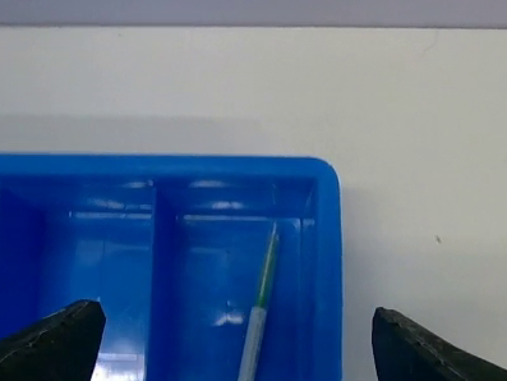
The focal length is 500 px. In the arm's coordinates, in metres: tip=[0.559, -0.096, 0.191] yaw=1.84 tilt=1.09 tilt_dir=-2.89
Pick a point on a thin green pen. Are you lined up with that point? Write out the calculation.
Thin green pen: pixel (256, 329)
Going straight down, the gripper lands at: (238, 341)
Offset right in the picture ≈ 0.010 m
Offset up in the picture ≈ 0.007 m
Picture right, in the arm's axes = (cos(yaw), sin(yaw)) = (cos(1.84), sin(1.84)) = (-0.266, 0.964)
Picture up, in the arm's axes = (-sin(yaw), cos(yaw)) = (-0.964, -0.266)
Move = offset right · picture right + offset up · picture up = 0.010 · (-0.266, 0.964) + 0.007 · (-0.964, -0.266) = (-0.009, 0.008) m
Target = tip + move = (0.559, -0.096) + (-0.009, 0.008) = (0.550, -0.088) m
Distance to move = √((-0.009)² + 0.008²) = 0.012 m
Lined up (within 0.02 m)? 0.012 < 0.02, so yes
